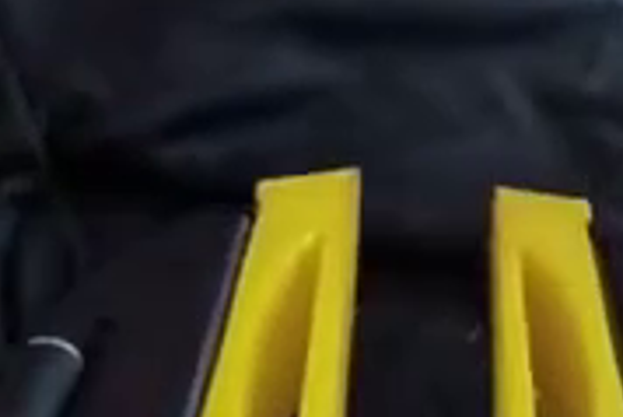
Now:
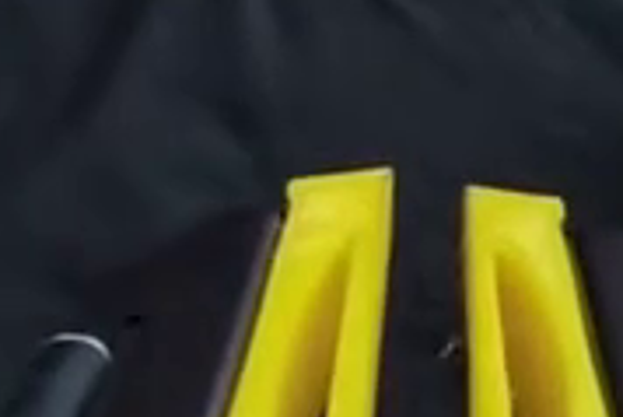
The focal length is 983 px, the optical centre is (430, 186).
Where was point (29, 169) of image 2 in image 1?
out of view
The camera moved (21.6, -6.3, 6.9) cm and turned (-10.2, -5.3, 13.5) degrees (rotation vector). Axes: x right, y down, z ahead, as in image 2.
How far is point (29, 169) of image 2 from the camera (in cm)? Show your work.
In image 1: out of view, so can't triangulate
Depth ≈ 26.2 cm
